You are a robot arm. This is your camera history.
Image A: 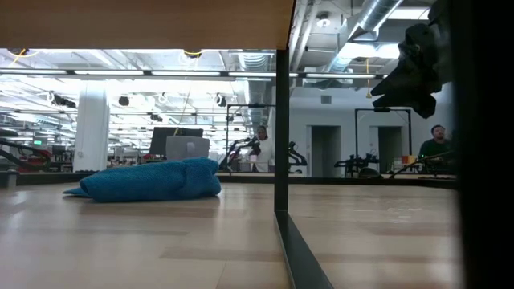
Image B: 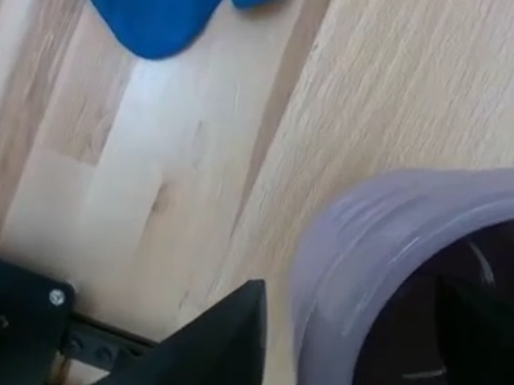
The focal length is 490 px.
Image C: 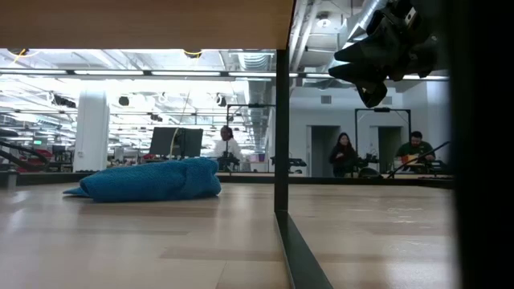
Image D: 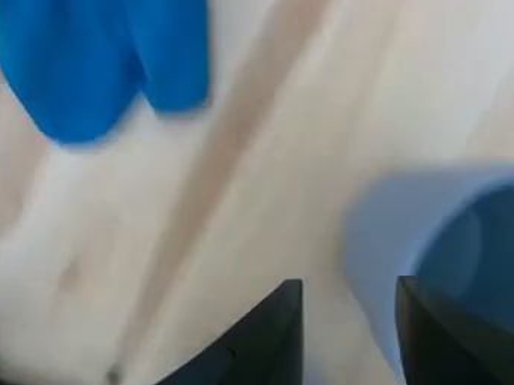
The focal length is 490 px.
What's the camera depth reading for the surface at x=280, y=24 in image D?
That's 0.359 m.

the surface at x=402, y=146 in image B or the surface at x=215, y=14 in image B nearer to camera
the surface at x=402, y=146 in image B

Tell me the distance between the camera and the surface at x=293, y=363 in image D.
About 0.082 m.

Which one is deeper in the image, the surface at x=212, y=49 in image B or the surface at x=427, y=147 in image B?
It's the surface at x=212, y=49 in image B.

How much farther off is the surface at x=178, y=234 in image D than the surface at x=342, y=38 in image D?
The surface at x=178, y=234 in image D is farther by 0.154 m.

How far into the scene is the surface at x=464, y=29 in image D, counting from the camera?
Somewhere near 0.223 m.

